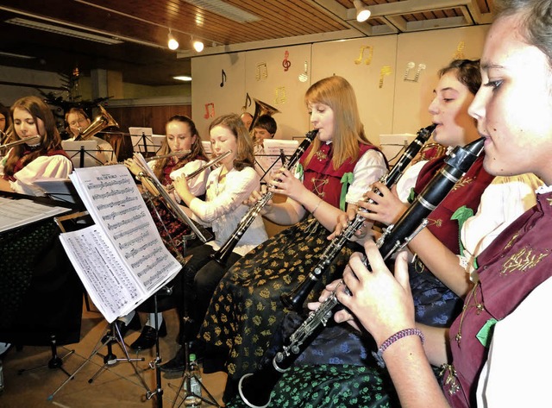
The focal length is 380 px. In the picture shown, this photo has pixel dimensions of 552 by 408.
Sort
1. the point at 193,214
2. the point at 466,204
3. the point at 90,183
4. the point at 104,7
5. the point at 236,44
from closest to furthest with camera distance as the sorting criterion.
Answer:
the point at 90,183 < the point at 466,204 < the point at 193,214 < the point at 104,7 < the point at 236,44

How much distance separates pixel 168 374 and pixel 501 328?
2157mm

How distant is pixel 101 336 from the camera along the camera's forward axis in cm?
258

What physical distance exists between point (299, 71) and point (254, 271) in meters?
5.24

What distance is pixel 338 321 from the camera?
1.07m

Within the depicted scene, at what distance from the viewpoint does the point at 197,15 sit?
17.7 feet

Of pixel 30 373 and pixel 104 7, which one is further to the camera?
pixel 104 7

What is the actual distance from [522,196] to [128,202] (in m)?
1.35

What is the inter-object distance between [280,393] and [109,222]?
0.76m

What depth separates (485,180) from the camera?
1.44 m

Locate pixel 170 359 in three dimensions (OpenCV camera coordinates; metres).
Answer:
(-0.68, 1.01, 2.48)

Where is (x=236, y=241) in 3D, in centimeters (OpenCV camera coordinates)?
(-24, 23, 233)

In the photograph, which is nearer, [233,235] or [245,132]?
[233,235]

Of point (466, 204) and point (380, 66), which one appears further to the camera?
point (380, 66)

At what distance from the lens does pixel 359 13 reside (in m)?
4.53

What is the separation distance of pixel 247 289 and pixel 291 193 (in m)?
0.55

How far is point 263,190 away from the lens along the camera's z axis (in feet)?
7.30

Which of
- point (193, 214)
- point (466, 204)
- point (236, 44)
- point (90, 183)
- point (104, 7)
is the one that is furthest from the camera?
point (236, 44)

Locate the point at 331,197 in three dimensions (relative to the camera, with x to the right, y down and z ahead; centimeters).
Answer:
(33, -4, 225)

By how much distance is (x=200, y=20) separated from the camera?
224 inches

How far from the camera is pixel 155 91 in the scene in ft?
46.6

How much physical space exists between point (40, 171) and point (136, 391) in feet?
6.45

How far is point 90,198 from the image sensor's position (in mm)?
1216
